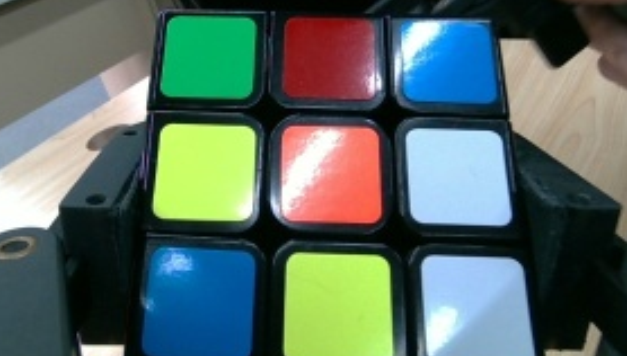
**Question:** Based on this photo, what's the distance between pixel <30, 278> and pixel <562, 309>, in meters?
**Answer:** ~0.079 m

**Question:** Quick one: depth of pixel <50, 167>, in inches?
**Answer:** ~17.7 in

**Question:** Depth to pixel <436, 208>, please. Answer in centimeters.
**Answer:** ~8.3 cm

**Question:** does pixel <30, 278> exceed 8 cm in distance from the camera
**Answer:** no

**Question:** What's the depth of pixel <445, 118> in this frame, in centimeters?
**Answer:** ~8.7 cm

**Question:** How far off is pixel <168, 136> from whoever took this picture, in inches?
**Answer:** ~3.3 in

